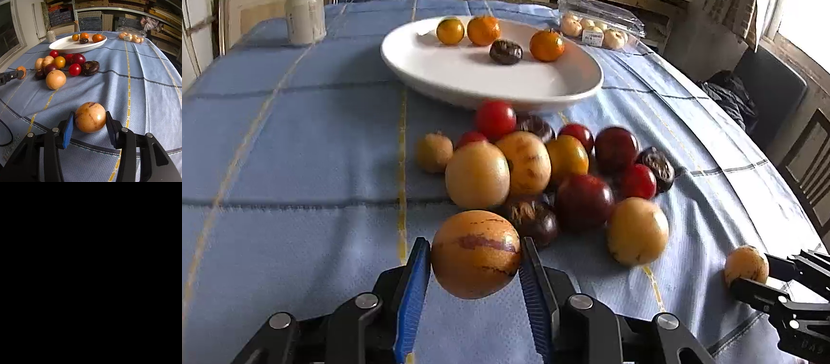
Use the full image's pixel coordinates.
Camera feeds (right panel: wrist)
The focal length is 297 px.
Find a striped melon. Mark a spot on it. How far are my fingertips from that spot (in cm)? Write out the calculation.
Where the fingertips would meet: pixel (474, 248), depth ≈ 13.1 cm
Striped melon: pixel (476, 261), depth ≈ 10.2 cm
Forward = object depth - fingertip depth = 10.2 - 13.1 = -2.9 cm
Right of the fingertips ≈ 0.1 cm
Down from the fingertips ≈ -0.3 cm
Total distance = √(forward² + right² + down²) = √((-2.9)² + 0.1² + (-0.3)²) = 2.9 cm
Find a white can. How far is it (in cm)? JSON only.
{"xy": [305, 17], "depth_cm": 34.4}
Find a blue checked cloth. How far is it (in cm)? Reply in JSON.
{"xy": [281, 180], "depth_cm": 19.3}
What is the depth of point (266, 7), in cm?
93.3
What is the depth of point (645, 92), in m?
0.375
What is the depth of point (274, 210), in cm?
17.3
